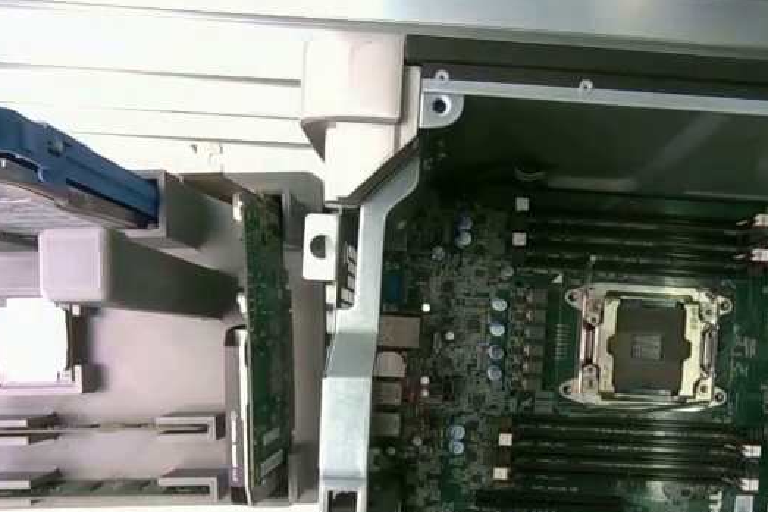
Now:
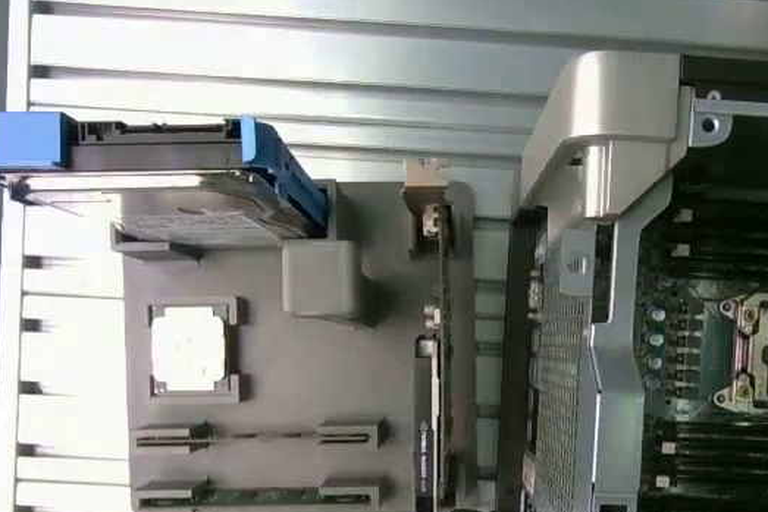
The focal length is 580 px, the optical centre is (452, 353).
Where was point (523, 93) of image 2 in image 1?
hidden
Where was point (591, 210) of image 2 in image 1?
[328, 193]
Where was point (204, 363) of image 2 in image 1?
[46, 353]
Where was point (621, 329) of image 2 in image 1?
[364, 314]
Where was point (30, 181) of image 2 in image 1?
out of view
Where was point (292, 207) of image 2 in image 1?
[92, 195]
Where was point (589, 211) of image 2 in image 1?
[327, 195]
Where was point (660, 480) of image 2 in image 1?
[497, 472]
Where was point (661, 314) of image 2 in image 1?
[503, 305]
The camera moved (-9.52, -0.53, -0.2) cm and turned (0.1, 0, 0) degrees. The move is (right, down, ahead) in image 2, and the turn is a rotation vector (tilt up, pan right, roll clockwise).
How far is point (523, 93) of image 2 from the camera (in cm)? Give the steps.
Same point in image 1: hidden, so can't triangulate
Estimated depth ≈ 36.7 cm
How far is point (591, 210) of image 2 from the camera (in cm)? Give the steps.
Same point in image 1: (328, 193)
Lens distortion: small
With the camera's turn undone = (328, 193) rotated by (-0.1, 0, 0) degrees = (328, 194)
Parallax in x = 328 - 591 = -263 px
Pixels from centre = 328 - 452 = -124 px
Depth = (focal length * move right - pixels from centre * move ahead) / parallax = (580 * (-9.52) - (-124) * (-0.2)) / (-263) = (-5521.6 - 24.8) / (-263) = -5546.4 / (-263) = 21.1 cm
